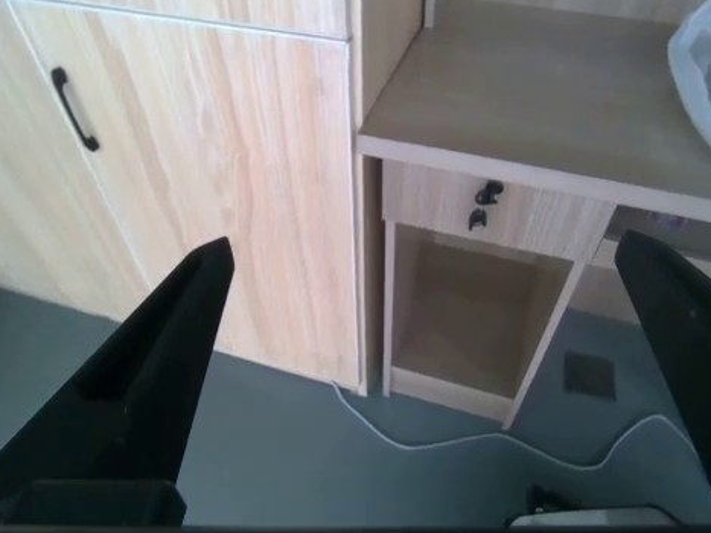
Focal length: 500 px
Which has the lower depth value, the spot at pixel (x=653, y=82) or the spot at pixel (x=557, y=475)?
The spot at pixel (x=653, y=82).

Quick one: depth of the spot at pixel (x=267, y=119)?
56.9 cm.

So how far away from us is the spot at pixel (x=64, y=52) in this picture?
58.8 cm.

